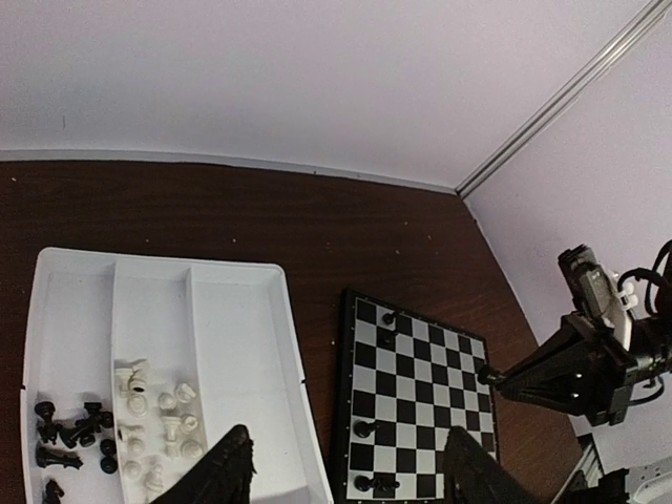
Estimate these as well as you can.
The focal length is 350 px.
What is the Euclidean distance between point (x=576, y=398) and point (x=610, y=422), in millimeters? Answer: approx 38 mm
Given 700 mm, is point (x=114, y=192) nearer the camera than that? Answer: yes
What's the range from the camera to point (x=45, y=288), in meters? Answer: Roughly 0.265 m.
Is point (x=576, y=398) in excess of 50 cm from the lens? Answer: no
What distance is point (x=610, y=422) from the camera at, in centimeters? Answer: It's roughly 21.2 cm from the lens.
